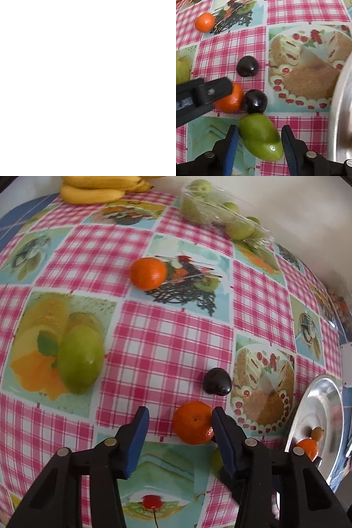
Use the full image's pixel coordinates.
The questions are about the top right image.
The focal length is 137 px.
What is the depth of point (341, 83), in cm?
10.5
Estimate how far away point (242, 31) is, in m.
0.190
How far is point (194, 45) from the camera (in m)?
0.222
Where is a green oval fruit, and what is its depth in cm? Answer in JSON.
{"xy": [260, 137], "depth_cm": 11.4}
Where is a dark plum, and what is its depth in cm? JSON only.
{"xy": [255, 101], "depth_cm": 14.0}
